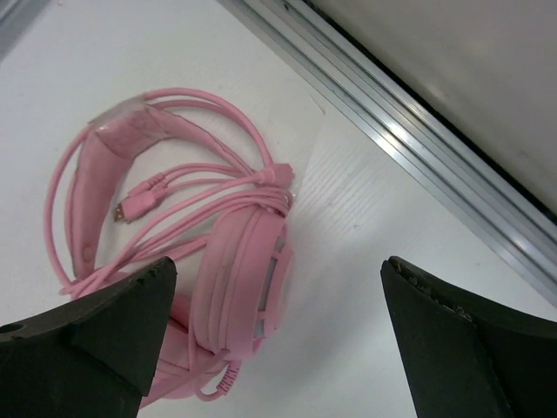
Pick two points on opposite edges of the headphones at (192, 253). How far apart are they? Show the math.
True span: about 20.5 cm
Edge pixels: (96, 118), (259, 347)
Span in pixels = sqrt((259 - 96)^2 + (347 - 118)^2) = 281 px
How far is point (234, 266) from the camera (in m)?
0.194
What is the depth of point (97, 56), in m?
0.305
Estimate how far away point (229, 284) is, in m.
0.192
